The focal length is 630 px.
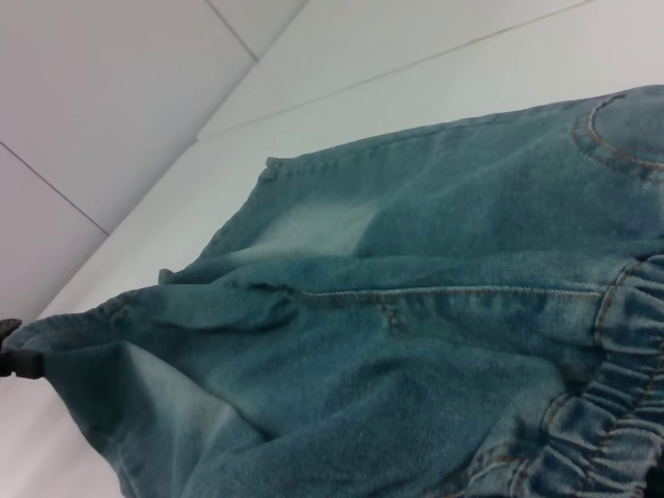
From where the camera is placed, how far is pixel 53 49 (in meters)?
0.85

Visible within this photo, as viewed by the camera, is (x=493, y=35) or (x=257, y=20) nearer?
(x=493, y=35)

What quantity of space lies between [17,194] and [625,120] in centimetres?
78.7

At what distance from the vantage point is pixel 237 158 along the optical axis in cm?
77.2

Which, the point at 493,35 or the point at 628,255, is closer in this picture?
the point at 628,255

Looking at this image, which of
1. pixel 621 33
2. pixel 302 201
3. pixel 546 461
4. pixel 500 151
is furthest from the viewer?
pixel 302 201

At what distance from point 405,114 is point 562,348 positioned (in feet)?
1.13

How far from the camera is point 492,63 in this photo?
1.655 feet

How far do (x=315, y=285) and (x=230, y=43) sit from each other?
0.76m

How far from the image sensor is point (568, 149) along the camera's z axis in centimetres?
29.1

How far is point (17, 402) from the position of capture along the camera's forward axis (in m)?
0.66

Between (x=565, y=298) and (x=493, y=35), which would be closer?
(x=565, y=298)

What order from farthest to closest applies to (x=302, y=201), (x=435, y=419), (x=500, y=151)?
(x=302, y=201) > (x=500, y=151) > (x=435, y=419)

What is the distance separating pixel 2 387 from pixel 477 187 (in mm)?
638

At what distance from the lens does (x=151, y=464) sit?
0.40 metres

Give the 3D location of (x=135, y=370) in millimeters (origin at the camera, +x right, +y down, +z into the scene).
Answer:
(-150, 89, 468)

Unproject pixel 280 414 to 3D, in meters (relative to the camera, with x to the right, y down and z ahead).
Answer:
(-0.032, 0.090, 0.347)

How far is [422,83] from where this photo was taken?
566 millimetres

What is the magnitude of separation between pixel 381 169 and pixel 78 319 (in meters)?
0.29

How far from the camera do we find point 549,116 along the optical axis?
34.8 centimetres

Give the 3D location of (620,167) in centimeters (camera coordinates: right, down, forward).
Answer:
(12.0, -3.5, 26.9)

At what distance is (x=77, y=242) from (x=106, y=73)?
244 millimetres

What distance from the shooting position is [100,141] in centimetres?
90.3
